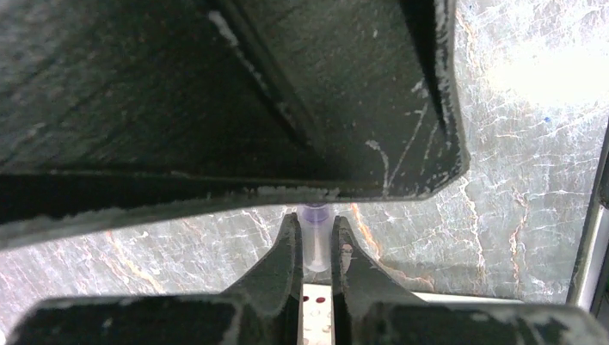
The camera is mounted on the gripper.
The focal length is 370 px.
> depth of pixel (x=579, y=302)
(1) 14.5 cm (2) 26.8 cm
2
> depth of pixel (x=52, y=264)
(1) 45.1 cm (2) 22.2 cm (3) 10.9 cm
1
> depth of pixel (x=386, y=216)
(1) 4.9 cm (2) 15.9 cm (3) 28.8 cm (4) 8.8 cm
3
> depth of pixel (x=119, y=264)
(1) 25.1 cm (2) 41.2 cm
2
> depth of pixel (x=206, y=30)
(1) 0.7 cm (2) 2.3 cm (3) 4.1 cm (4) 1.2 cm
3
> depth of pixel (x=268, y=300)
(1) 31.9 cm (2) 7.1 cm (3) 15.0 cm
2
